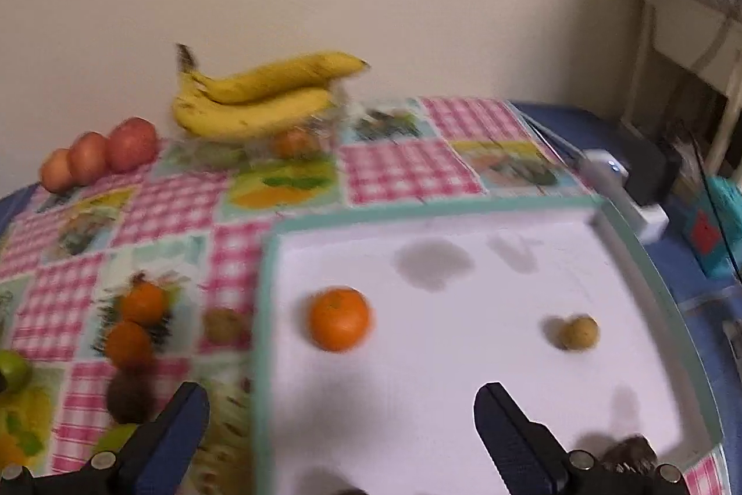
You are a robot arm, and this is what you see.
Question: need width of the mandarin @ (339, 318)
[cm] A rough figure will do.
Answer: Probably around 4 cm.

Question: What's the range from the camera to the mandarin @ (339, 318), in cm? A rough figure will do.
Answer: 20 cm from the camera.

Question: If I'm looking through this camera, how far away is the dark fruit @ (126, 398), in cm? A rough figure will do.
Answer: The dark fruit @ (126, 398) sits about 19 cm away.

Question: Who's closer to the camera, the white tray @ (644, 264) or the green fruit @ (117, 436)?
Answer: The green fruit.

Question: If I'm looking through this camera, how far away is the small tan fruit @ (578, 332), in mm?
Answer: Its depth is about 188 mm.

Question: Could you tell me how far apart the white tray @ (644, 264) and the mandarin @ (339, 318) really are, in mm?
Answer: Roughly 250 mm.

